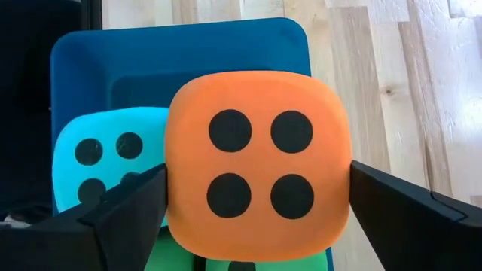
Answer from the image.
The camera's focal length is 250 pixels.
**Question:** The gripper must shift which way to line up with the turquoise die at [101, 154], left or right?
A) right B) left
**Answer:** B

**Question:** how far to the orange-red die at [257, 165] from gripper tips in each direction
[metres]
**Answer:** left 0.003 m, up 0.010 m, back 0.010 m

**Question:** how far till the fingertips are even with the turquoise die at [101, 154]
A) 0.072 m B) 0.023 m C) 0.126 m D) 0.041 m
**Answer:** D

